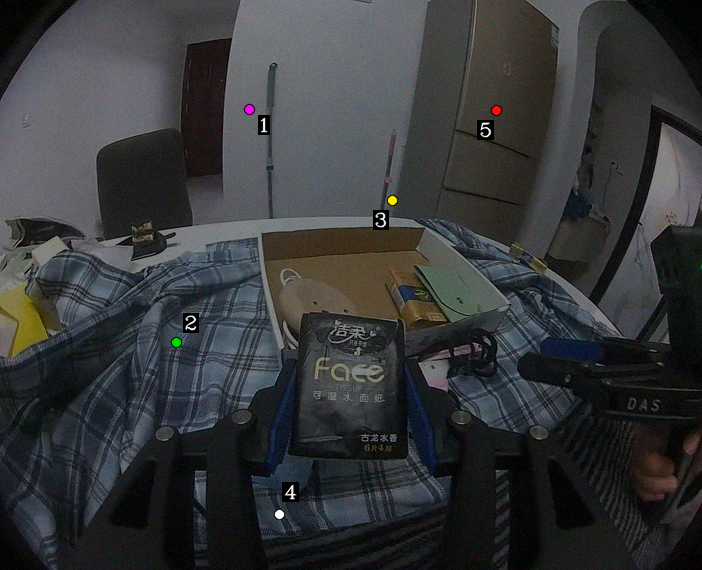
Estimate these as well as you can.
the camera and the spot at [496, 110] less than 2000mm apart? yes
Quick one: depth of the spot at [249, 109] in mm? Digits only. 1006
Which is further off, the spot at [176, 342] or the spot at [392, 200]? spot at [392, 200]
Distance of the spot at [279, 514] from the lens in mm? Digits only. 115
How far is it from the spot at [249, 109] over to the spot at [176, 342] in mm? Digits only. 1283
